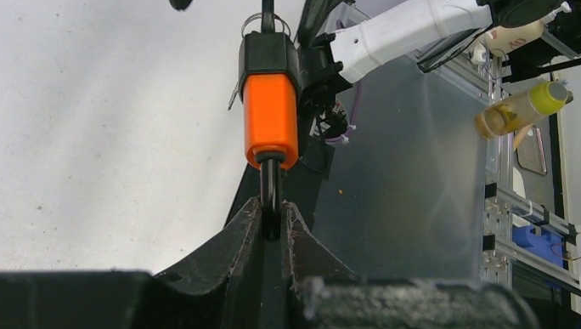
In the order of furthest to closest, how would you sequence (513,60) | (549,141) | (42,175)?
1. (549,141)
2. (513,60)
3. (42,175)

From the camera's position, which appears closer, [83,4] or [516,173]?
[83,4]

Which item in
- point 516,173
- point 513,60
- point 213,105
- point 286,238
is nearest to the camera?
point 286,238

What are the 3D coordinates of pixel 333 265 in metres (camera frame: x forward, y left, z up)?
(0.082, -0.010, -0.023)

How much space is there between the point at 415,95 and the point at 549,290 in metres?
0.604

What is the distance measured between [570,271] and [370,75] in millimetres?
617

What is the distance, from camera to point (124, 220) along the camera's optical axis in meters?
0.477

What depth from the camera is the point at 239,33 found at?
0.648 m

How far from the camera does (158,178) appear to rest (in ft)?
1.681

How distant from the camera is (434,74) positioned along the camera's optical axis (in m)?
0.851

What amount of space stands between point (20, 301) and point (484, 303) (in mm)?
41

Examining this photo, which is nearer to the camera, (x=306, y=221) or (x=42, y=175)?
(x=42, y=175)

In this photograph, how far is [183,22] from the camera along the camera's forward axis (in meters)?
0.606

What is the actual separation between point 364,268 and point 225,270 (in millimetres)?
571

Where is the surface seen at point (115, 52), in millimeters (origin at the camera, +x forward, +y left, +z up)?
(541, 261, 167)

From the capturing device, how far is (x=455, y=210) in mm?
744

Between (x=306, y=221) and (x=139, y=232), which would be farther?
(x=306, y=221)

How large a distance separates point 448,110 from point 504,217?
25.9 centimetres

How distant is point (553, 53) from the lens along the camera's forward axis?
52.84 inches

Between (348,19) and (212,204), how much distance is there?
0.498 meters

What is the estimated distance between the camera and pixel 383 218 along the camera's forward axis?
26.00 inches

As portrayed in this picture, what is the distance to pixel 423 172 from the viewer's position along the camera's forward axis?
2.423ft

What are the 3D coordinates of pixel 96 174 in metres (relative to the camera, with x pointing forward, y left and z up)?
(0.480, 0.256, -0.013)
